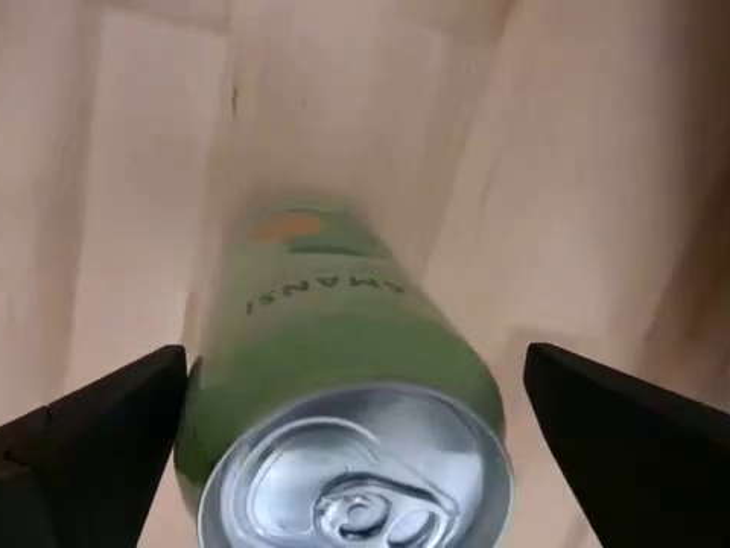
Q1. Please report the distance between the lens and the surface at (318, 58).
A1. around 168 mm

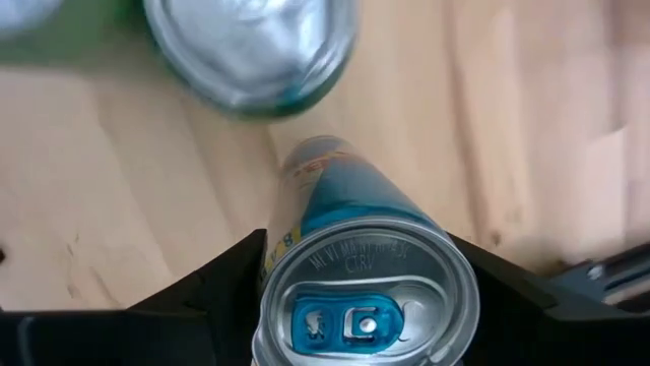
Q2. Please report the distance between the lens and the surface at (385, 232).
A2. around 67 mm

